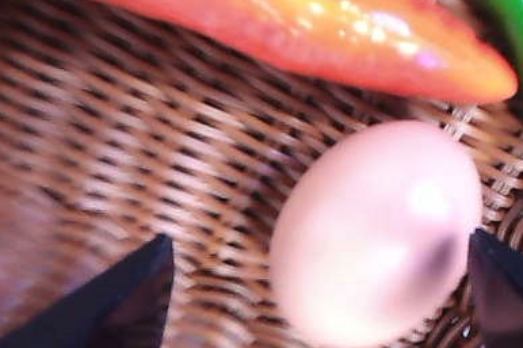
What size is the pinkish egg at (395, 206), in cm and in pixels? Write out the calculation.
Physical size ≈ 5.9 cm
Endpoints: (306, 340), (444, 133)
Apparent size = √((444 - 306)² + (340 - 133)²) = 249 px
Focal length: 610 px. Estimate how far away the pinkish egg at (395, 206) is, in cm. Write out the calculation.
Depth = focal length · physical size / apparent size = 610 · 5.9 / 249 = 14.5 cm
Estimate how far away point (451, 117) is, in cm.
17.4
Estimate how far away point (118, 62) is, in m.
0.172
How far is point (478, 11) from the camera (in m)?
0.160
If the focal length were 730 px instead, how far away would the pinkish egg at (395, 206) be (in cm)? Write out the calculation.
Depth = focal length · physical size / apparent size = 730 · 5.9 / 249 = 17.3 cm
